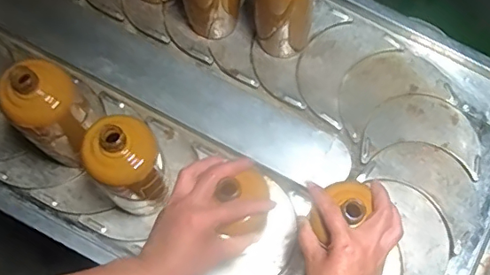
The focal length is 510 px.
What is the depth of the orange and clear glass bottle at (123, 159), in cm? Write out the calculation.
Endpoints: (125, 114), (125, 212)
Physical size: about 11.7 cm
Size in the image = 212 - 114 = 98 px
Depth = focal length * physical size / size in the image = 510 * 11.7 / 98 = 60.9 cm
